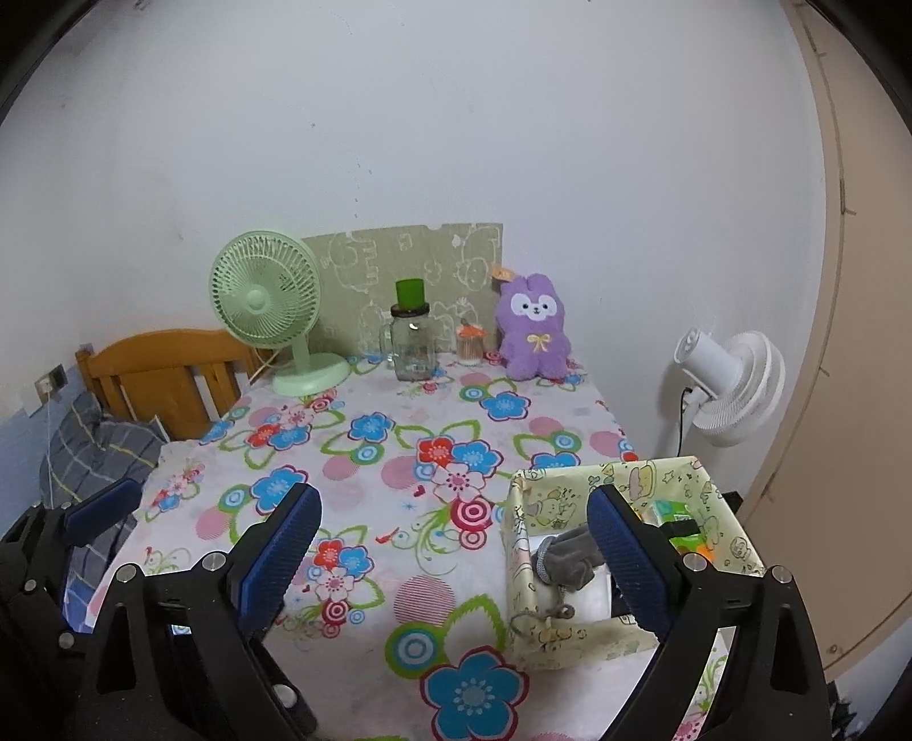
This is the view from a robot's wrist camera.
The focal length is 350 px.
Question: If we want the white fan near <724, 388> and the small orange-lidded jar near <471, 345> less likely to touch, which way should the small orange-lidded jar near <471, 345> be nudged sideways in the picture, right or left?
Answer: left

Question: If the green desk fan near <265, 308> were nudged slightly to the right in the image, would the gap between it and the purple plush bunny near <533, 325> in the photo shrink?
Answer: yes

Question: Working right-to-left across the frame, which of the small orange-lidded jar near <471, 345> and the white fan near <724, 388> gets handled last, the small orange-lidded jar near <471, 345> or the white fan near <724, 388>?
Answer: the small orange-lidded jar

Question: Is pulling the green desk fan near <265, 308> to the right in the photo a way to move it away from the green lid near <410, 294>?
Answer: no

